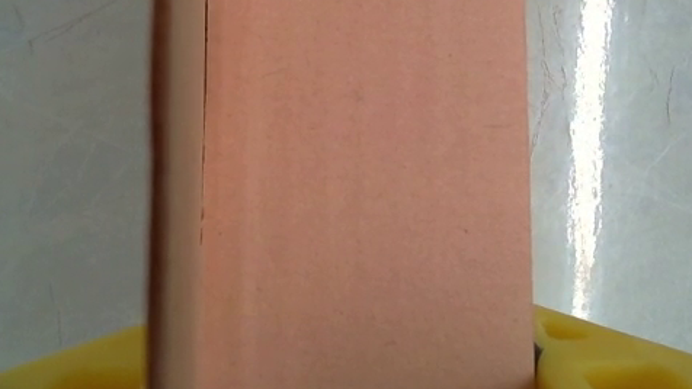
Shift the hand to face the cardboard near (342, 259): how much over and up or down?
Correction is 0.3 centimeters left and 2.9 centimeters up.
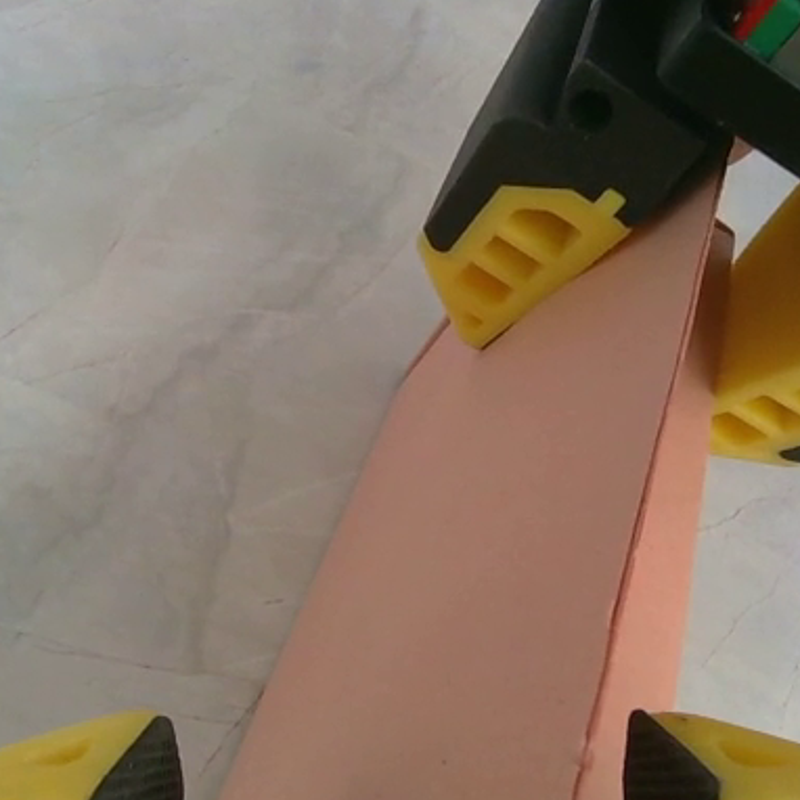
Shift the hand to face the cardboard near (424, 782): how much over and up or down?
Correction is 0.2 centimeters right and 0.4 centimeters down.
